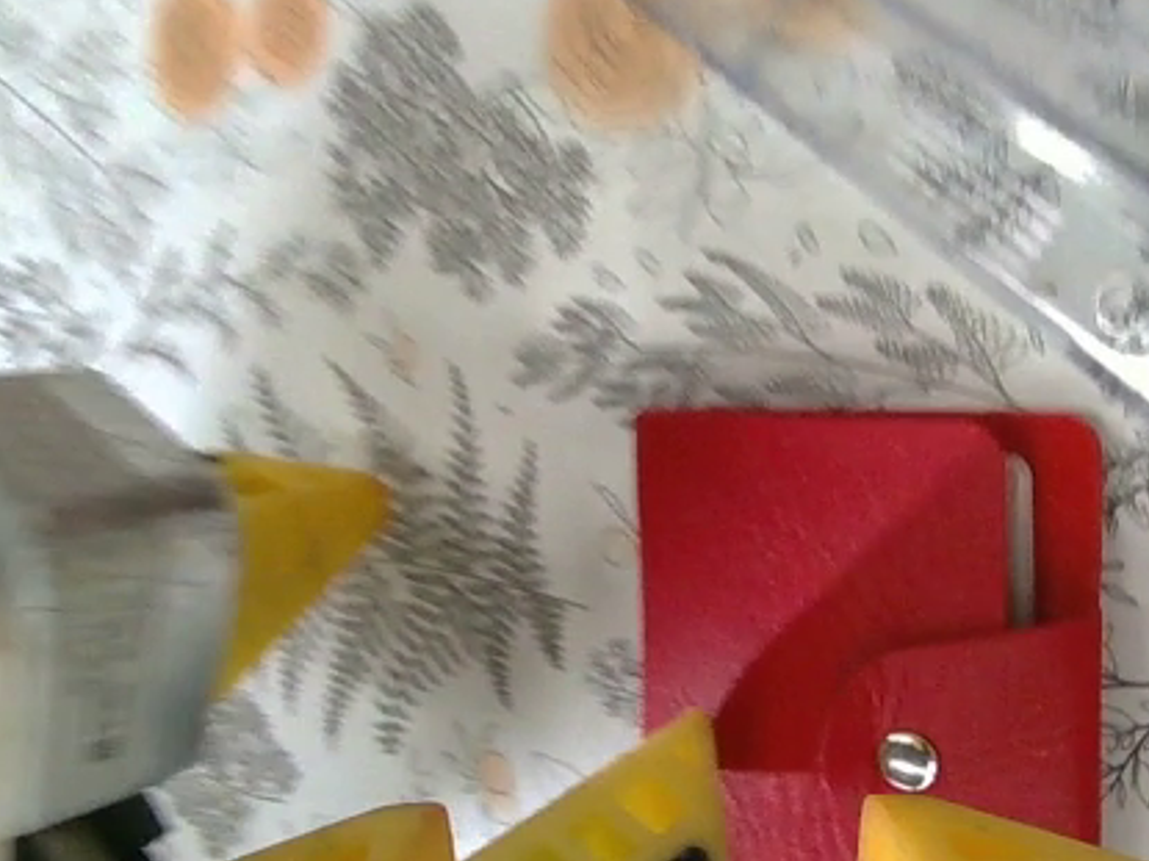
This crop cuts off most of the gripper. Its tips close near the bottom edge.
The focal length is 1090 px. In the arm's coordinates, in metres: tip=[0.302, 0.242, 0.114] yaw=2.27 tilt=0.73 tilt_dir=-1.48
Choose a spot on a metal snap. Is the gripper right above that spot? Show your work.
Metal snap: pixel (909, 754)
Where the gripper would land: (994, 644)
Gap right in the image ≈ -0.013 m
Gap up in the image ≈ -0.019 m
Image right, in the arm's axes = (cos(yaw), sin(yaw)) = (cos(2.27), sin(2.27)) = (-0.644, 0.765)
Image up, in the arm's axes = (-sin(yaw), cos(yaw)) = (-0.765, -0.644)
Move = gap right × image right + gap up × image up = -0.013 × (-0.644, 0.765) + (-0.019) × (-0.765, -0.644) = (0.023, 0.002) m
Target = tip + move = (0.302, 0.242) + (0.023, 0.002) = (0.325, 0.244) m
Distance to move = √(0.023² + 0.002²) = 0.023 m
Lined up (within 0.02 m)? 0.023 ≥ 0.02, so no
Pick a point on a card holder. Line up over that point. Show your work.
Card holder: pixel (845, 579)
Where the gripper would land: (994, 644)
Gap right in the image ≈ -0.025 m
Gap up in the image ≈ 0.008 m
Image right, in the arm's axes = (cos(yaw), sin(yaw)) = (cos(2.27), sin(2.27)) = (-0.644, 0.765)
Image up, in the arm's axes = (-sin(yaw), cos(yaw)) = (-0.765, -0.644)
Move = gap right × image right + gap up × image up = -0.025 × (-0.644, 0.765) + 0.008 × (-0.765, -0.644) = (0.010, -0.024) m
Target = tip + move = (0.302, 0.242) + (0.010, -0.024) = (0.312, 0.218) m
Distance to move = √(0.010² + (-0.024)²) = 0.026 m
Lined up before the move (within 0.02 m)? 0.026 ≥ 0.02, so no
